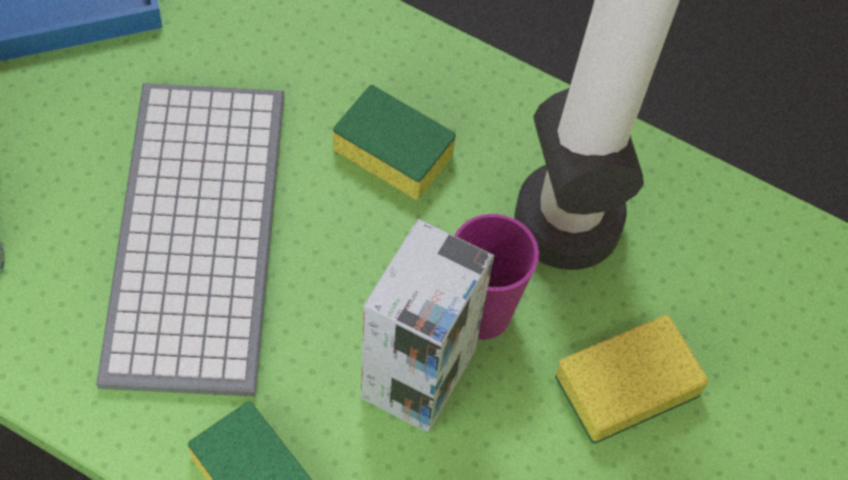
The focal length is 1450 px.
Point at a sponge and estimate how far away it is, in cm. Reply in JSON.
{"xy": [393, 141], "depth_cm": 128.4}
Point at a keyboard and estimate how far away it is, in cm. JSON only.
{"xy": [194, 242], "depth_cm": 124.9}
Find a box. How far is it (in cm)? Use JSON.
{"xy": [423, 324], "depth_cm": 104.6}
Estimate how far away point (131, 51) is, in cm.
136.1
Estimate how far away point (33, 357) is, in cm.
120.4
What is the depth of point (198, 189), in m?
1.274
